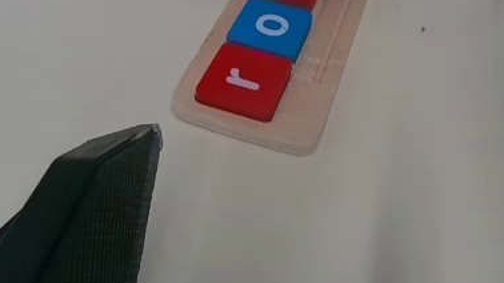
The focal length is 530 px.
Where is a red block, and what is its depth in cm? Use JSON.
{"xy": [244, 82], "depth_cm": 22.0}
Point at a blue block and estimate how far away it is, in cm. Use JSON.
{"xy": [267, 26], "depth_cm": 24.3}
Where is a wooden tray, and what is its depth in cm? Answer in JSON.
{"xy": [294, 130], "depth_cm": 21.6}
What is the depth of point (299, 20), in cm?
24.7
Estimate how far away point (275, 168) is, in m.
0.209
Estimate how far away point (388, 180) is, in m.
0.210
